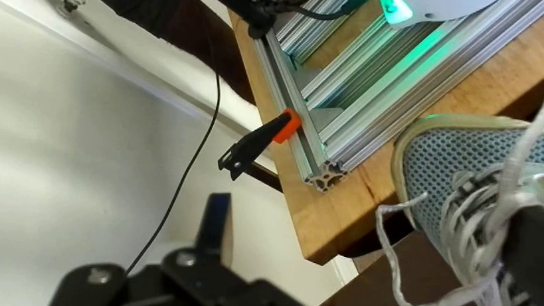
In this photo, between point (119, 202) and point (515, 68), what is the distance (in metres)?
0.72

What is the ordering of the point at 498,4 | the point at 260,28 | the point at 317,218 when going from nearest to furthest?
1. the point at 498,4
2. the point at 317,218
3. the point at 260,28

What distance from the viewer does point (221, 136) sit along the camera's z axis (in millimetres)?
1394

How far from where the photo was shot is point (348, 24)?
59.0 centimetres

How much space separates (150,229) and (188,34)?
0.58 metres

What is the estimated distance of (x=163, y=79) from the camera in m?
1.40

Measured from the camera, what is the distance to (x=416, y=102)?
0.46 meters

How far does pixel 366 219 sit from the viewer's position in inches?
19.02

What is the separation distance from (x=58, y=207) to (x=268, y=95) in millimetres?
410

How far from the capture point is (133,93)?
1226mm

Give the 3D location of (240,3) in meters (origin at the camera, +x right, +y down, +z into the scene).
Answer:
(-0.042, -0.199, 0.647)

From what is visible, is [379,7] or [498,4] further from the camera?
[379,7]

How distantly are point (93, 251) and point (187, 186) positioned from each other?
344 mm

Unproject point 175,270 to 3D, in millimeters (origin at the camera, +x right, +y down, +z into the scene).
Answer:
(-22, 27, 111)

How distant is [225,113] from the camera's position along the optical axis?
1501 mm

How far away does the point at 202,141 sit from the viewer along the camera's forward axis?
130.7 centimetres

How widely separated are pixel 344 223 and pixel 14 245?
486 mm

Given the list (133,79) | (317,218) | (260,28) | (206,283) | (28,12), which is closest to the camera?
(206,283)

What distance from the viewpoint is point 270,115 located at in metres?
0.64

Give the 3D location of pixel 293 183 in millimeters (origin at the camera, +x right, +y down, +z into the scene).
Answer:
(25, 35, 560)

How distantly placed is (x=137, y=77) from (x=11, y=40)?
13.17 inches

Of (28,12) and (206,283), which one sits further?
(28,12)

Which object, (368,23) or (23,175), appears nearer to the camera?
(368,23)
